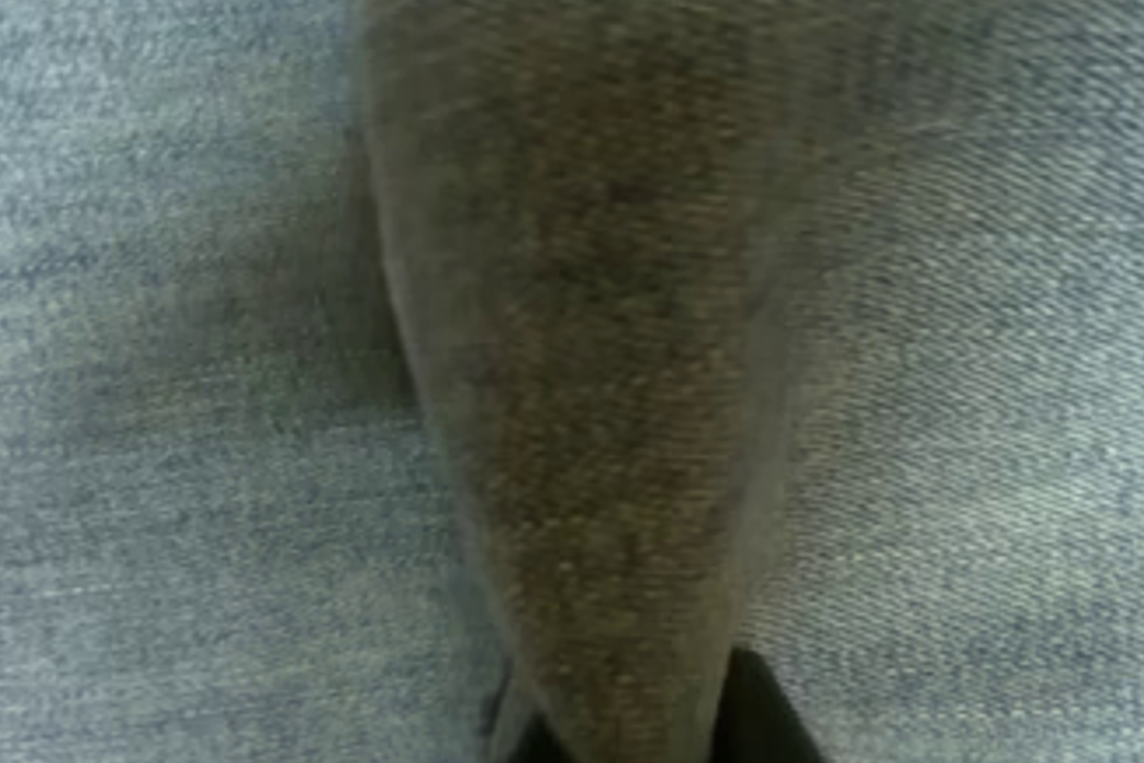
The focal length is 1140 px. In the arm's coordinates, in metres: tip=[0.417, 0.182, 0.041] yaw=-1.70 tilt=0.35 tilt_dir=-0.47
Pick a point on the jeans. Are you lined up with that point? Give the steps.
Jeans: pixel (29, 638)
Where the gripper would land: (621, 562)
Gap right in the picture ≈ -0.068 m
Gap up in the picture ≈ -0.009 m
Picture right, in the arm's axes = (cos(yaw), sin(yaw)) = (cos(-1.70), sin(-1.70)) = (-0.129, -0.992)
Picture up, in the arm's axes = (-sin(yaw), cos(yaw)) = (0.992, -0.129)
Move = gap right × picture right + gap up × picture up = -0.068 × (-0.129, -0.992) + (-0.009) × (0.992, -0.129) = (0.000, 0.069) m
New position = tip + move = (0.417, 0.182) + (0.000, 0.069) = (0.417, 0.251) m
Distance to move = √(0.000² + 0.069²) = 0.069 m
Lined up (within 0.02 m)? 0.069 ≥ 0.02, so no
